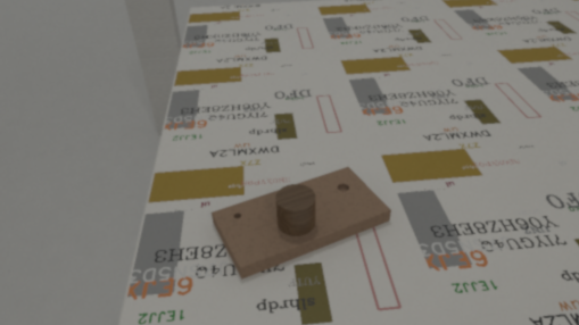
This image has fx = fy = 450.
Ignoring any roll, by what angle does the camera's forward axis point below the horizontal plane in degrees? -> 37°.
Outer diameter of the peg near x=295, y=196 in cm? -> 3 cm.
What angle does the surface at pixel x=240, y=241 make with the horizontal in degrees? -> 0°.
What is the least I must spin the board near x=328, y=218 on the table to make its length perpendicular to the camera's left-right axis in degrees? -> 65°.
